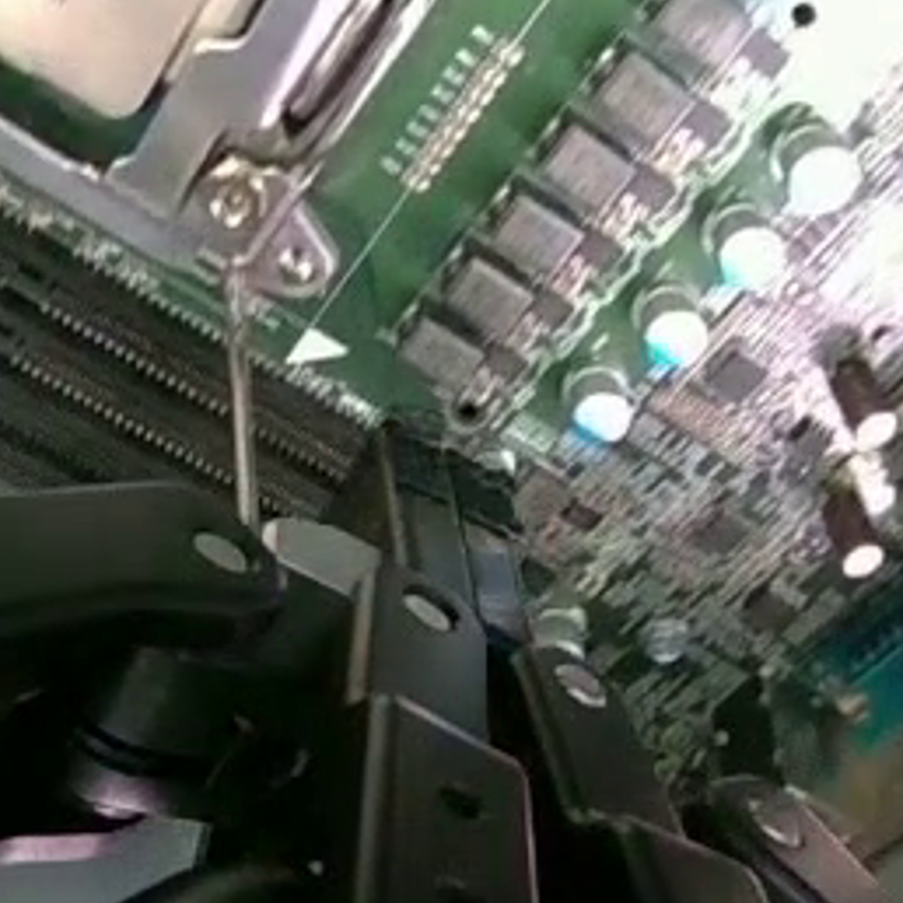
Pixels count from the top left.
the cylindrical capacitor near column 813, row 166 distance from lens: 0.16 meters
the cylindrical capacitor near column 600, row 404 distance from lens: 0.19 meters
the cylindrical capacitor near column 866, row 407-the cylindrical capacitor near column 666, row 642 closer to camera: The cylindrical capacitor near column 866, row 407
